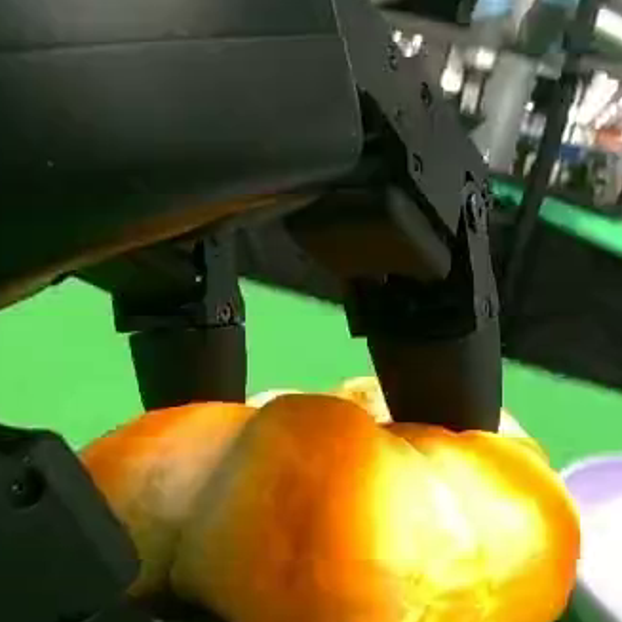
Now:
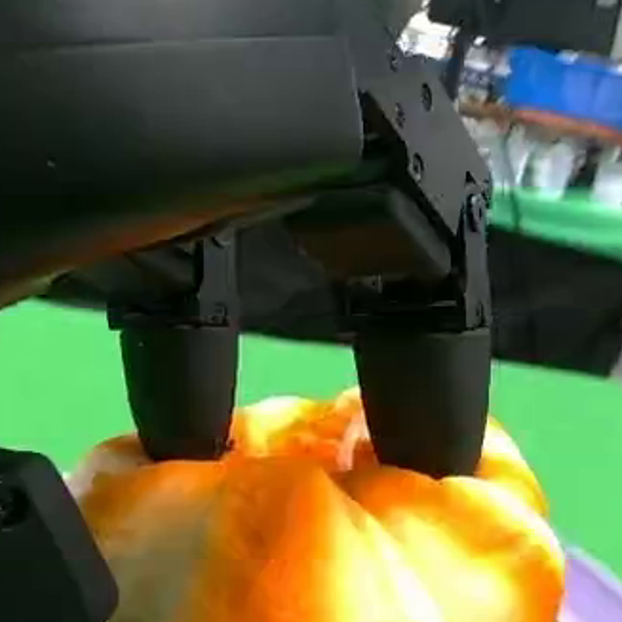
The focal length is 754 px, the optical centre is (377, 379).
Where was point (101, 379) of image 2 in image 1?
[536, 415]
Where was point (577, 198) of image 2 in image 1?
out of view
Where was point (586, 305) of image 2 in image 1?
out of view
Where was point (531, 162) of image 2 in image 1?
out of view
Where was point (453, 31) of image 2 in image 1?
out of view
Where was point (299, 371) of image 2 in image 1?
out of view
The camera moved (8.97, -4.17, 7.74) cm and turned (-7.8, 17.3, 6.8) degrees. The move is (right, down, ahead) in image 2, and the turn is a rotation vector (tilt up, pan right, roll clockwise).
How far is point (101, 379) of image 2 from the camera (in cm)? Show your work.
Same point in image 1: (536, 415)
Lens distortion: small
Without the rotation = (536, 415) rotated by (7.8, -17.3, -6.8) degrees = (303, 307)
Shift in x = 303 - 101 = 202 px
Pixels from centre = 303 - 377 = -74 px
Depth = (focal length × move right - pixels from centre × move ahead) / shift = (754 × 8.97 - (-74) × 7.74) / 202 = (6763.38 - (-572.76)) / 202 = 7336.14 / 202 = 36.3 cm
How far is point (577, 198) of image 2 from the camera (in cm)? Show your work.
Same point in image 1: out of view, so can't triangulate
Depth ≈ 96.3 cm
